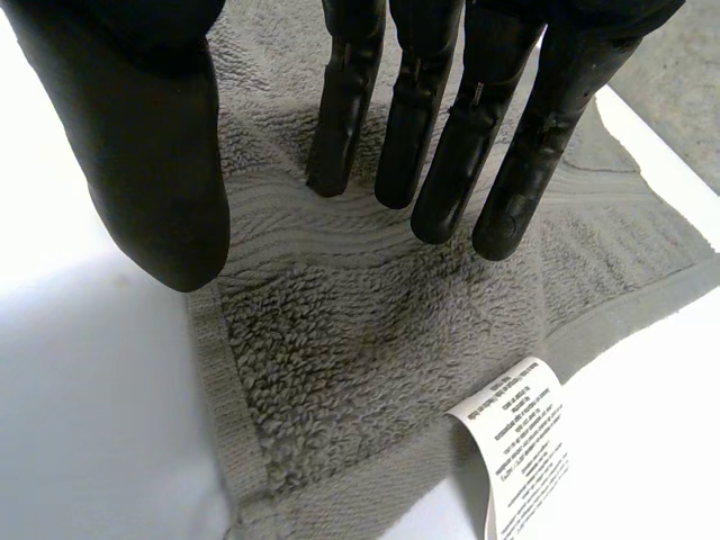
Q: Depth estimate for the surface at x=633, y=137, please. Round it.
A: Roughly 0.53 metres from the viewpoint.
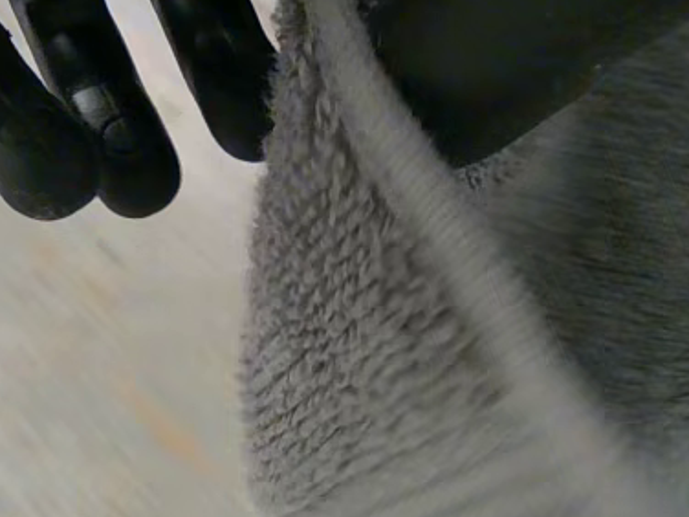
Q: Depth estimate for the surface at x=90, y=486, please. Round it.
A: Roughly 0.54 metres from the viewpoint.
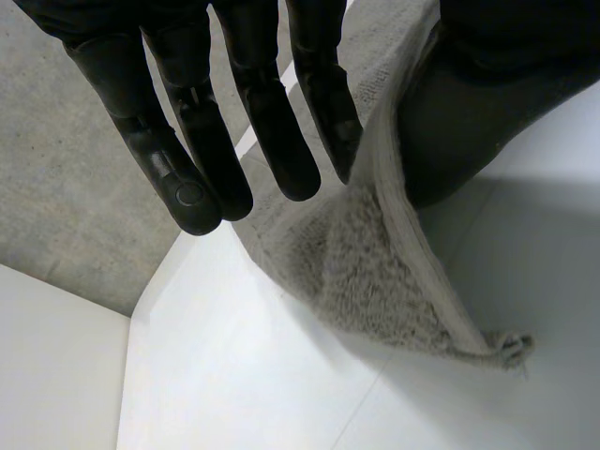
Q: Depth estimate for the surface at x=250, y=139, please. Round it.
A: Roughly 0.59 metres from the viewpoint.
